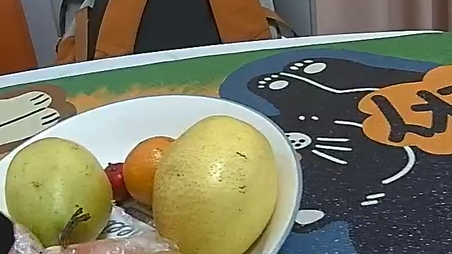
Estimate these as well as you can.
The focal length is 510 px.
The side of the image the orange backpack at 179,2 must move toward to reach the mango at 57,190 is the left.
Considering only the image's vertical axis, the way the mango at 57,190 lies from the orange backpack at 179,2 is down.
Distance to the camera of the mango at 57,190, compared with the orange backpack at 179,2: closer.
